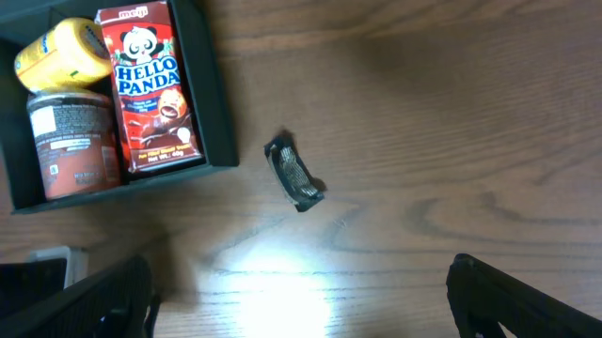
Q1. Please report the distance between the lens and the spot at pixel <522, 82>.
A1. 31.1 cm

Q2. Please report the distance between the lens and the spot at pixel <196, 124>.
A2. 26.3 cm

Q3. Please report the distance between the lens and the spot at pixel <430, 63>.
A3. 32.1 cm

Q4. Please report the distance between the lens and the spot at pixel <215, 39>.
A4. 34.5 cm

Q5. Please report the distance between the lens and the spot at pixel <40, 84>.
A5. 30.6 cm

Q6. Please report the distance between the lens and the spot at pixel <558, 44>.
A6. 30.8 cm

